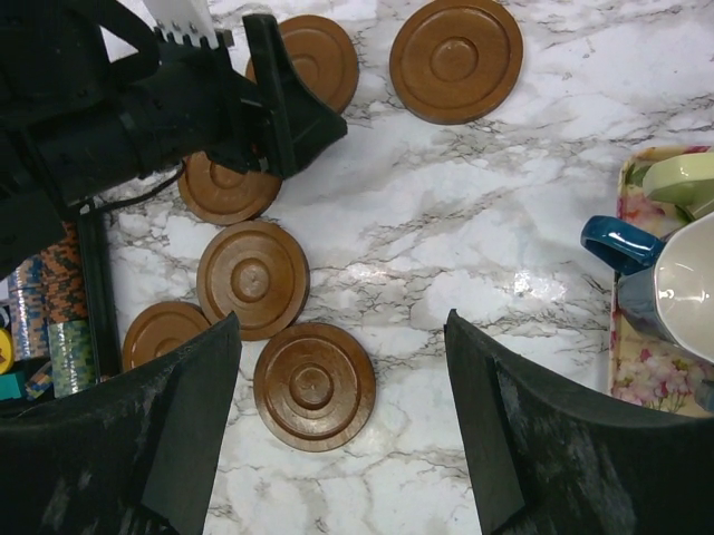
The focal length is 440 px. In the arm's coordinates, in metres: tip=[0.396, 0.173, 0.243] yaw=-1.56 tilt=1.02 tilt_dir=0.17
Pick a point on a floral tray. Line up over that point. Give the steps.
Floral tray: at (653, 376)
Where the gripper would land: (422, 325)
Gap right in the image: about 0.169 m
Gap up in the image: about -0.040 m
Image right, in the arm's axes = (cos(yaw), sin(yaw)) = (cos(-1.56), sin(-1.56)) = (0.011, -1.000)
Image up, in the arm's axes = (-sin(yaw), cos(yaw)) = (1.000, 0.011)
Move = gap right * image right + gap up * image up = 0.169 * (0.011, -1.000) + (-0.040) * (1.000, 0.011) = (-0.038, -0.169) m
Goal = tip + move = (0.396, 0.173) + (-0.038, -0.169) = (0.358, 0.004) m
Distance to move = sqrt((-0.038)^2 + (-0.169)^2) = 0.173 m
Lined up before moving (within 0.02 m)? 0.173 >= 0.02, so no
